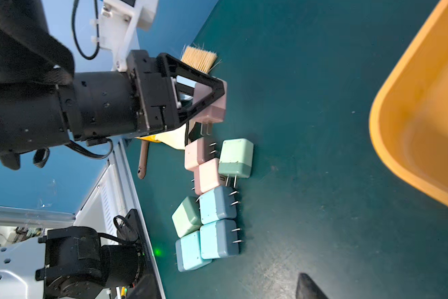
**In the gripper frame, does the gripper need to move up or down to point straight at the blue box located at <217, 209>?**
down

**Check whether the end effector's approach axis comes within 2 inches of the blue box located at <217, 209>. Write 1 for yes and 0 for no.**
0

